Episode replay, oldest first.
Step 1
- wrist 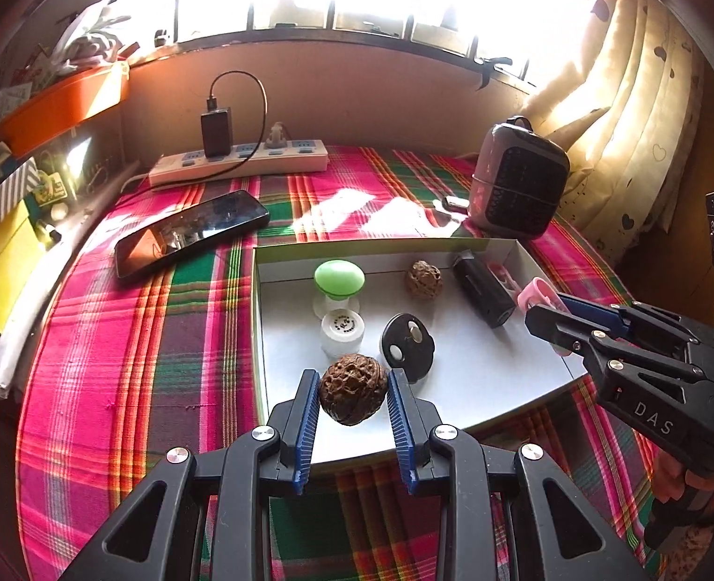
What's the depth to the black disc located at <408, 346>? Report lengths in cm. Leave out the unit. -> 16.6
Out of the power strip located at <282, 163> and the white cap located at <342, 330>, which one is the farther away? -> power strip
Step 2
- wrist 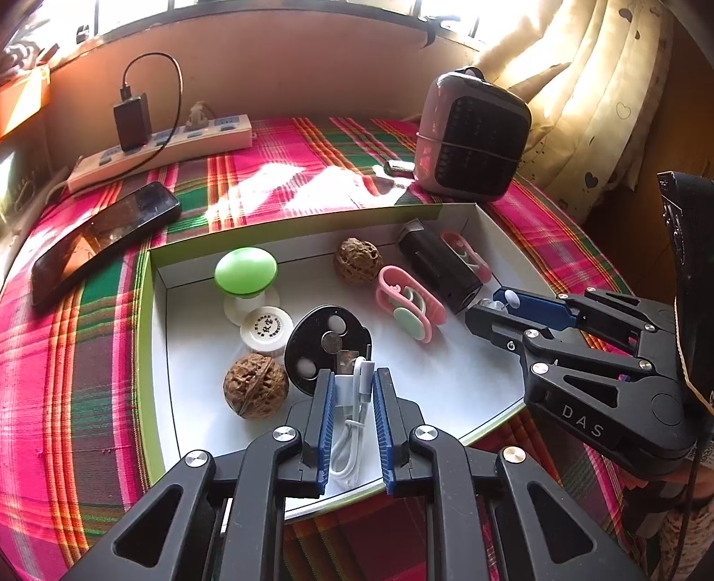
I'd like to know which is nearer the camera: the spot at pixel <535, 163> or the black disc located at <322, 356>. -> black disc located at <322, 356>
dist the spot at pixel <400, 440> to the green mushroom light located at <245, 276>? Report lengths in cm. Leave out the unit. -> 10.4
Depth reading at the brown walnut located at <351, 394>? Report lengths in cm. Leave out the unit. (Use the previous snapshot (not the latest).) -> 10.3
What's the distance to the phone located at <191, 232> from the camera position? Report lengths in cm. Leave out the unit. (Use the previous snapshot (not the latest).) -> 23.4
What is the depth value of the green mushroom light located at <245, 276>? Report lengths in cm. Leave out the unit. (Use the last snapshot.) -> 13.5
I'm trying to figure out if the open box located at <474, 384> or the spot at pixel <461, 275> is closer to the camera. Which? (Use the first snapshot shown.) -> open box located at <474, 384>
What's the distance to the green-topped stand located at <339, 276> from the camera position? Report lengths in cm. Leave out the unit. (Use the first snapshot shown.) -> 18.5
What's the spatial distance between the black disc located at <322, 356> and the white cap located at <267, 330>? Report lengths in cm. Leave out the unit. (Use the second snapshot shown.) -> 3.0
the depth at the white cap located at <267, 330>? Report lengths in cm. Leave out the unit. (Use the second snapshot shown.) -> 13.2
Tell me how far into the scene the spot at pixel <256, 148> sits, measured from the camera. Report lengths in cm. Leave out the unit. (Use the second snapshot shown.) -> 30.3
